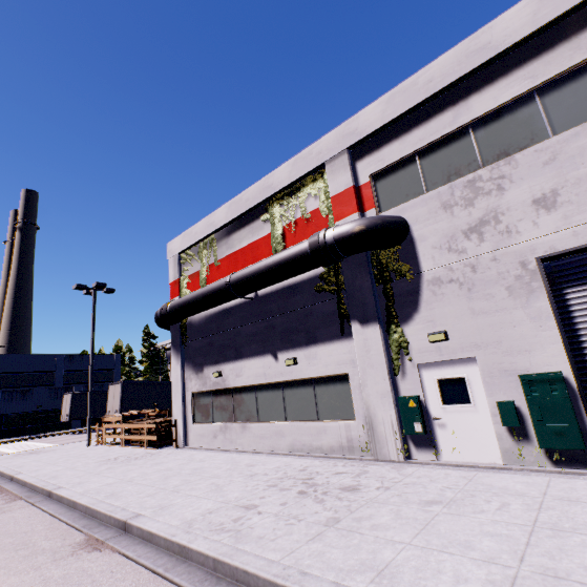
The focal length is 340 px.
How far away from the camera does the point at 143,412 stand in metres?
19.3

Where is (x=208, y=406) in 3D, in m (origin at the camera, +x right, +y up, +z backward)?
(-4.01, -5.32, -15.53)

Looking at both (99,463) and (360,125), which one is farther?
(99,463)

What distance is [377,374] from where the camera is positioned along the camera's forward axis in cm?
1005

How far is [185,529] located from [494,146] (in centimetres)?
1122

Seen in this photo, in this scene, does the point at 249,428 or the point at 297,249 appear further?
the point at 249,428

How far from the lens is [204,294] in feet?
47.5

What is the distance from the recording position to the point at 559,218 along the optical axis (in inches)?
314

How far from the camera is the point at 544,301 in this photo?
7938mm

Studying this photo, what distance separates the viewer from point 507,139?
8976 mm

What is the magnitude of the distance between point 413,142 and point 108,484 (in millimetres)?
13633

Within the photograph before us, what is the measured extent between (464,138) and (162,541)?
11.8 meters

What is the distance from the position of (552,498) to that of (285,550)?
175 inches

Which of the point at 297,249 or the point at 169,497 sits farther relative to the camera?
the point at 297,249

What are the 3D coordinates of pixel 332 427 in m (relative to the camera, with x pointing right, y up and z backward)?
(1.25, -4.40, -11.03)

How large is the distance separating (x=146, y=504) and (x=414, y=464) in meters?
6.68

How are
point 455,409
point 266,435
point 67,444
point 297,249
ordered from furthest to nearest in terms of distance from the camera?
point 67,444
point 266,435
point 297,249
point 455,409

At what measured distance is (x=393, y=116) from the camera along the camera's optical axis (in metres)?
10.8

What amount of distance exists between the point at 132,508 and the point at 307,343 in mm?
7016

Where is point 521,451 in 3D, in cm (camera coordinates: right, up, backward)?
(508, -353, -774)

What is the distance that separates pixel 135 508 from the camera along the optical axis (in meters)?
7.06

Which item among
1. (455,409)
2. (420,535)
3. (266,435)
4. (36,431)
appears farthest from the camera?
(36,431)

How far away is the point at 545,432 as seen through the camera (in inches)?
294
